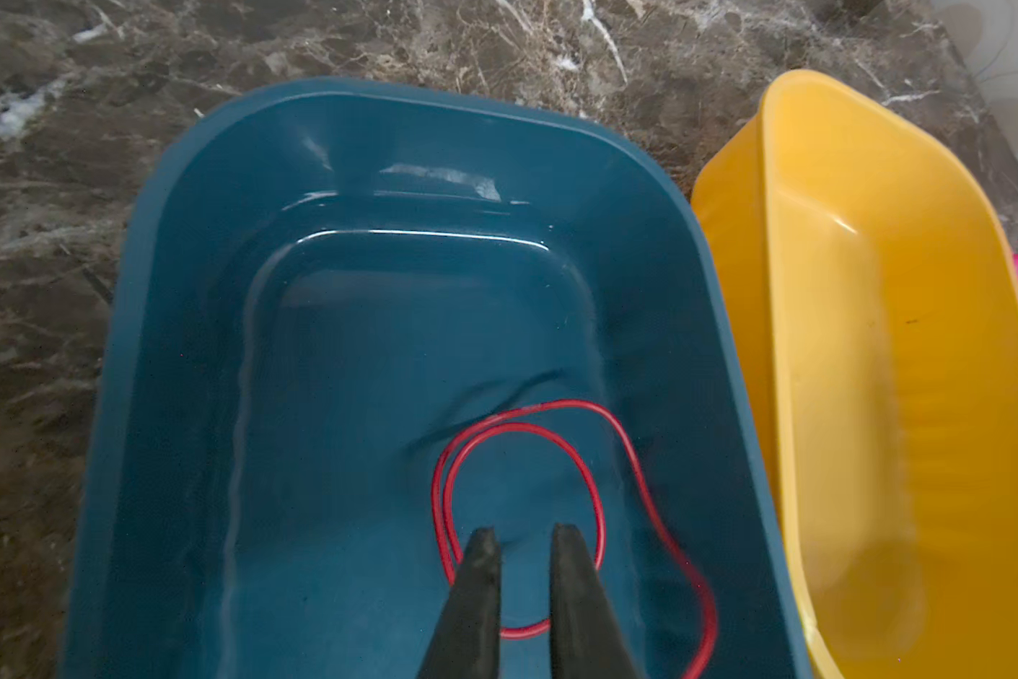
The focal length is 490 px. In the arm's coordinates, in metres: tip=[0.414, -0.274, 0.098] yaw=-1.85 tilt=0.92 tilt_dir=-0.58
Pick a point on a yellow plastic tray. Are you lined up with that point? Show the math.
Yellow plastic tray: at (936, 538)
Going straight down, the gripper lands at: (432, 537)
Offset right in the picture ≈ 0.240 m
Offset up in the picture ≈ -0.007 m
Picture right, in the arm's axes = (cos(yaw), sin(yaw)) = (cos(-1.85), sin(-1.85)) = (-0.276, -0.961)
Picture up, in the arm's axes = (-sin(yaw), cos(yaw)) = (0.961, -0.276)
Move = offset right × picture right + offset up × picture up = 0.240 × (-0.276, -0.961) + (-0.007) × (0.961, -0.276) = (-0.073, -0.229) m
New position = tip + move = (0.414, -0.274) + (-0.073, -0.229) = (0.341, -0.503) m
Distance to move = √((-0.073)² + (-0.229)²) = 0.240 m
Lined up (within 0.02 m)? 0.240 ≥ 0.02, so no
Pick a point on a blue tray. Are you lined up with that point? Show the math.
Blue tray: at (397, 261)
Going straight down, the gripper lands at: (432, 537)
Offset right in the picture ≈ -0.021 m
Offset up in the picture ≈ 0.090 m
Picture right, in the arm's axes = (cos(yaw), sin(yaw)) = (cos(-1.85), sin(-1.85)) = (-0.276, -0.961)
Picture up, in the arm's axes = (-sin(yaw), cos(yaw)) = (0.961, -0.276)
Move = offset right × picture right + offset up × picture up = -0.021 × (-0.276, -0.961) + 0.090 × (0.961, -0.276) = (0.092, -0.005) m
New position = tip + move = (0.414, -0.274) + (0.092, -0.005) = (0.506, -0.279) m
Distance to move = √(0.092² + (-0.005)²) = 0.092 m
Lined up (within 0.02 m)? 0.092 ≥ 0.02, so no
